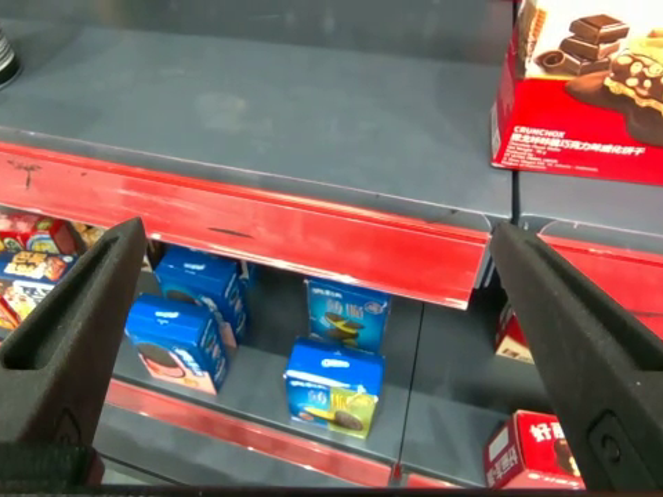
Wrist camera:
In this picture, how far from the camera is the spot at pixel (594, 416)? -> 8.6 cm.
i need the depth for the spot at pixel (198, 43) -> 32.7 cm.
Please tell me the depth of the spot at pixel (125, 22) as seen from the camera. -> 35.0 cm.
